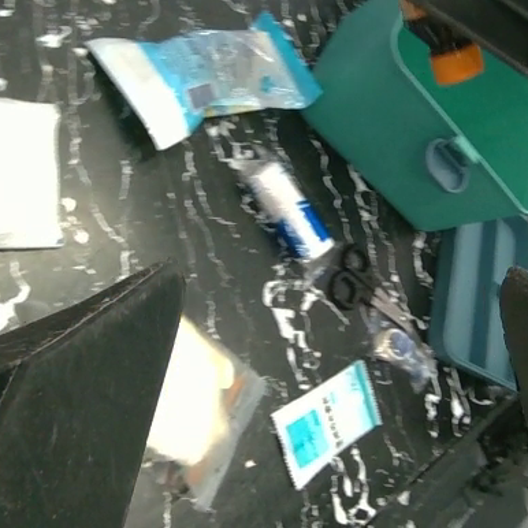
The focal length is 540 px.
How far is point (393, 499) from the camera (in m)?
0.467
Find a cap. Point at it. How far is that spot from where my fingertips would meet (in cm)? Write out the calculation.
Where the fingertips would meet: at (337, 274), depth ≈ 14.9 cm
Cap: at (456, 66), depth ≈ 29.4 cm
Forward = object depth − fingertip depth = 29.4 − 14.9 = 14.5 cm
Right of the fingertips ≈ 6.3 cm
Down from the fingertips ≈ -9.6 cm
Total distance = √(forward² + right² + down²) = √(14.5² + 6.3² + (-9.6)²) = 18.5 cm
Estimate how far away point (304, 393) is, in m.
0.426
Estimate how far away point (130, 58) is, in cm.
36.0
